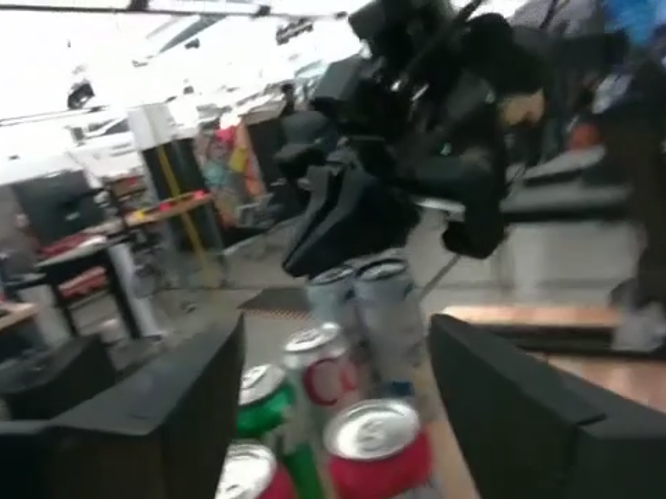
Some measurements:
Seen from the camera, of the spot at pixel (496, 219) and the spot at pixel (576, 348) the further one is the spot at pixel (576, 348).
Between the spot at pixel (128, 149) and the spot at pixel (547, 352), the nearer to the camera turns out to be the spot at pixel (547, 352).
A straight line from the spot at pixel (128, 149) to the spot at pixel (496, 219) would be 529 cm long.
The estimated depth of the spot at pixel (77, 50) from the camera is 456 cm.
